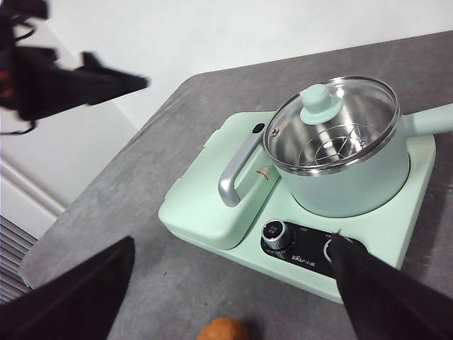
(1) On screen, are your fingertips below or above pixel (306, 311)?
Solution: above
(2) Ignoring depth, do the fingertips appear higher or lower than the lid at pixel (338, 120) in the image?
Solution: lower
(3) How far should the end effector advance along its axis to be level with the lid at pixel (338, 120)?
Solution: 252mm
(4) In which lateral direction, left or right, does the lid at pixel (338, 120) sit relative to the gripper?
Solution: right
